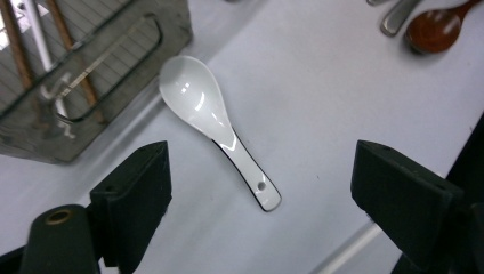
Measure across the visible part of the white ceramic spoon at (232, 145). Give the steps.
Real size ≈ 13.6 cm
Edge pixels: (168, 61), (277, 205)
Apparent size = sqrt((277 - 168)^2 + (205 - 61)^2) = 181 px
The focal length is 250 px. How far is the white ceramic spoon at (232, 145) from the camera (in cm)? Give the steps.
Distance from the camera = focal length * real size / apparent size = 250 * 13.6 / 181 = 18.8 cm
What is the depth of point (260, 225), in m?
0.185
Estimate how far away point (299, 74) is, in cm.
21.8
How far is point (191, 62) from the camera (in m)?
0.191
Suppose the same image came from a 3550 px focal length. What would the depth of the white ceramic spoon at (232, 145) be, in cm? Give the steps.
Distance from the camera = focal length * real size / apparent size = 3550 * 13.6 / 181 = 266.7 cm
